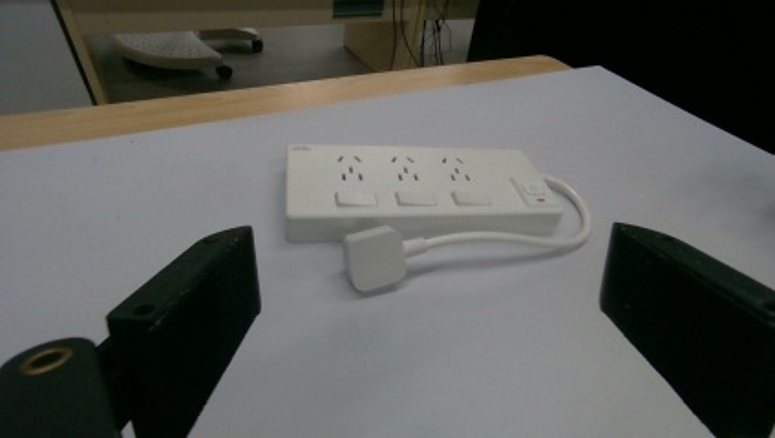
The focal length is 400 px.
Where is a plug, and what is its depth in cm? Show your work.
Location: (375, 256)
Edges: (347, 265), (402, 252)
Size in pixels = sqrt((402 - 347)**2 + (265 - 252)**2) = 57 px
Actual size ~ 3.6 cm
Distance = focal length * actual size / size in pixels = 400 * 3.6 / 57 = 25.3 cm
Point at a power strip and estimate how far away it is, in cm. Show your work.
Location: (423, 190)
Edges: (287, 192), (551, 192)
Size in pixels = 551 - 287 = 264 px
Actual size ~ 20.9 cm
Distance = focal length * actual size / size in pixels = 400 * 20.9 / 264 = 31.7 cm
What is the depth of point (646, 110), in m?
0.551
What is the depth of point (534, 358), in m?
0.240
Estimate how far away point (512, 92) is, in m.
0.524
